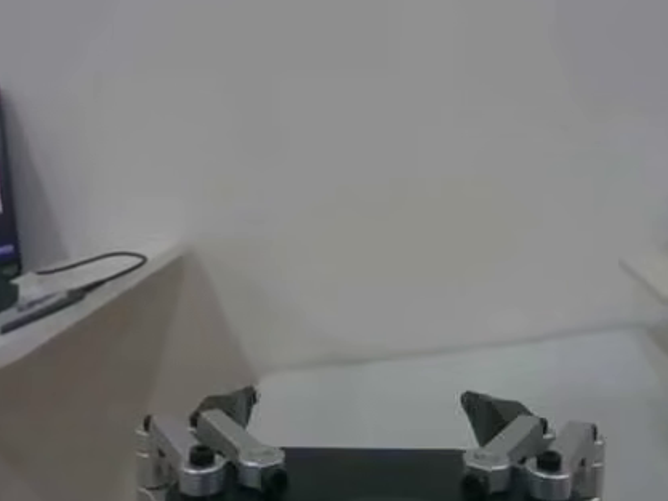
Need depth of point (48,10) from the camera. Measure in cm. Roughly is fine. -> Approximately 70 centimetres.
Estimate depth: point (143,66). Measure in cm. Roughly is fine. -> It's 69 centimetres away.
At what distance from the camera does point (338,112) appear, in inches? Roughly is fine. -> Looks like 26 inches.
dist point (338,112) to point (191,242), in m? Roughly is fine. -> About 0.26 metres apart.
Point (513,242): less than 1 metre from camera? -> Yep
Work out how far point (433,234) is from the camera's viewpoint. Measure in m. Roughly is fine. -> Its depth is about 0.65 metres.
